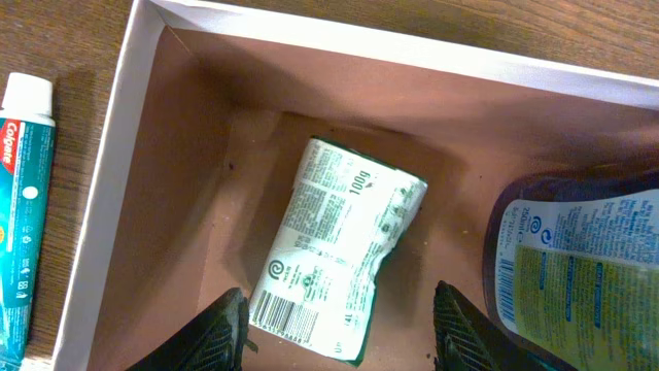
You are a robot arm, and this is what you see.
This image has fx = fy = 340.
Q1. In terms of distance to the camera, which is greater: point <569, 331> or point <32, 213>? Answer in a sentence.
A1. I'd go with point <32, 213>.

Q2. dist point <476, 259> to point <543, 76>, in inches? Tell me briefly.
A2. Approximately 4 inches.

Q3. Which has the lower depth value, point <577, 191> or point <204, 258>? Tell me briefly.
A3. Looks like point <577, 191>.

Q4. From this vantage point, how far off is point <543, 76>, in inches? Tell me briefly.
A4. Depth: 4 inches.

